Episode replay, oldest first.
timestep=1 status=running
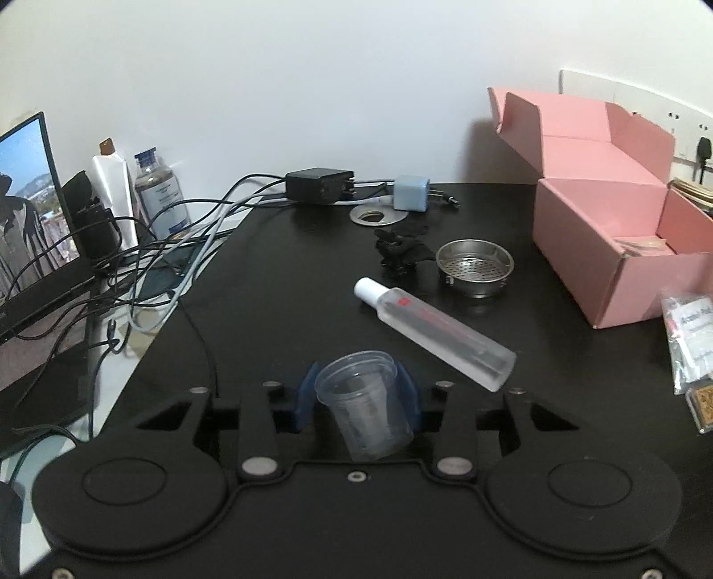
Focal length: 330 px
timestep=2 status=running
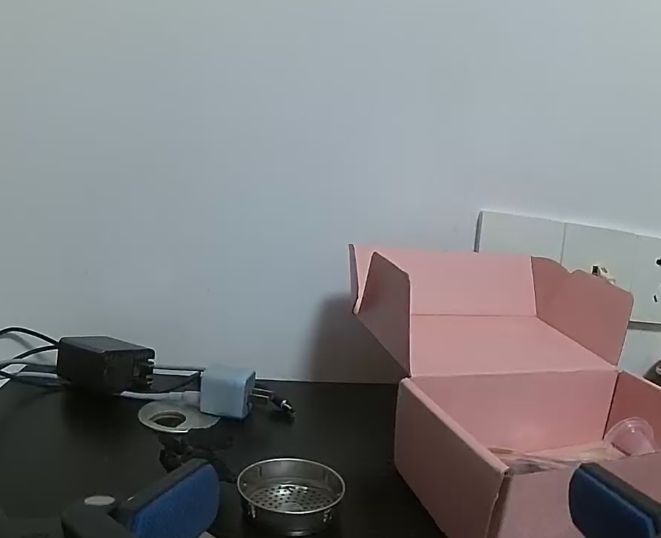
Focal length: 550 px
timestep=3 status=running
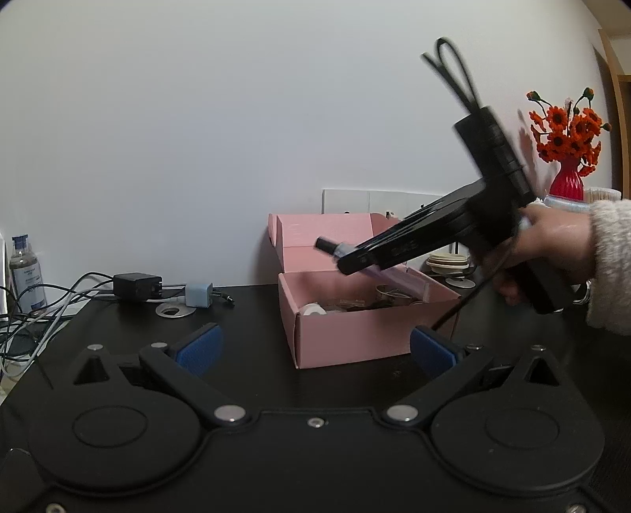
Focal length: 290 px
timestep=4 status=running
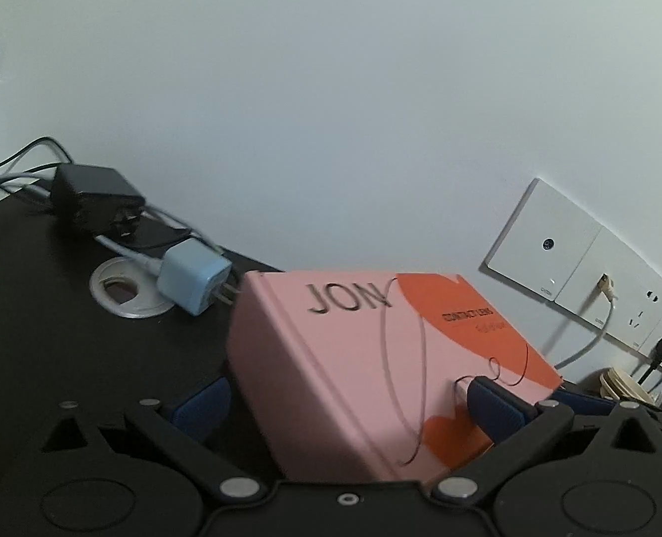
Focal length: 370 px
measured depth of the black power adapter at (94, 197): 8 inches.
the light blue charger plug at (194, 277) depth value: 8 inches.
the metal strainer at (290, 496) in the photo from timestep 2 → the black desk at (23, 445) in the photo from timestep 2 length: 7 inches.
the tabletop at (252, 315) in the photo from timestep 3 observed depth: 15 inches.
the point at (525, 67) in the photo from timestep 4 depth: 9 inches.
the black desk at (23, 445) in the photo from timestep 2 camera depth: 12 inches.
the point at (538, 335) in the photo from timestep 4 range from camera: 13 inches.
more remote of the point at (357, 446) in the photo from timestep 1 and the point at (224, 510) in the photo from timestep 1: The point at (357, 446) in the photo from timestep 1.
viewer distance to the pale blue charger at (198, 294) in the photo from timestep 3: 14 inches.
